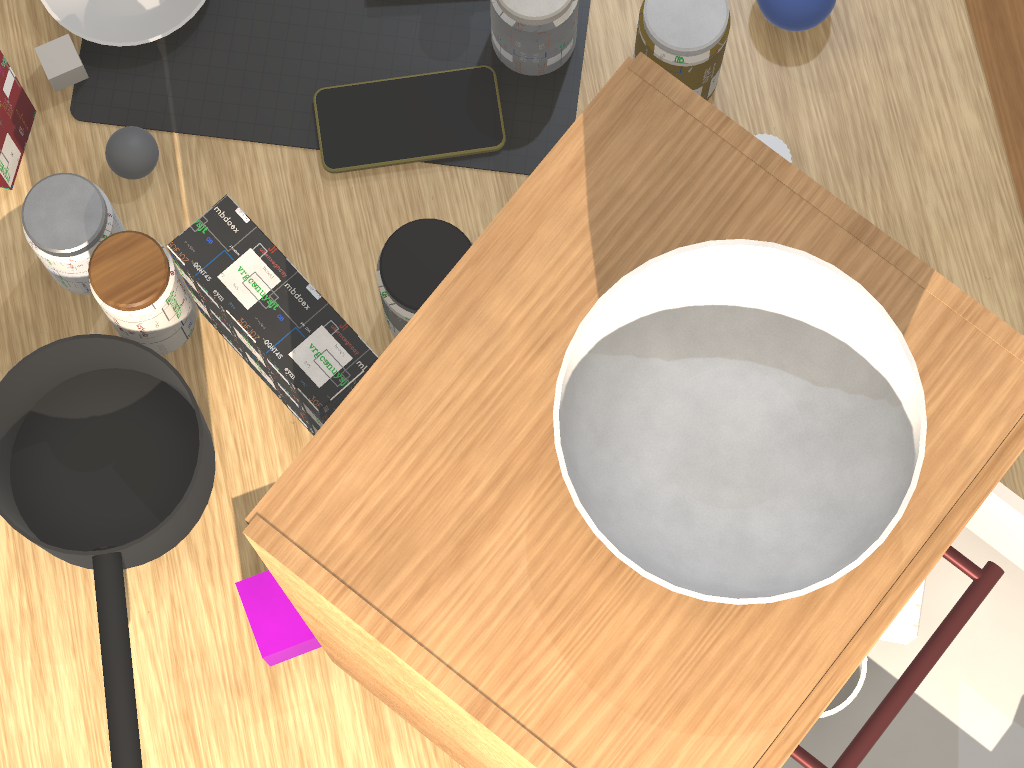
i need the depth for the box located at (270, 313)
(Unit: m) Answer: 1.73
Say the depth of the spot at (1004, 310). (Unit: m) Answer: 1.93
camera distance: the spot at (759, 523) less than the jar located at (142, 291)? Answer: Yes.
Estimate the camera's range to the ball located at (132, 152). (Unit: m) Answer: 1.92
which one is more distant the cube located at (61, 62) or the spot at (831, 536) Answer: cube located at (61, 62)
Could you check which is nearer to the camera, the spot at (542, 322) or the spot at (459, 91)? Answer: spot at (542, 322)
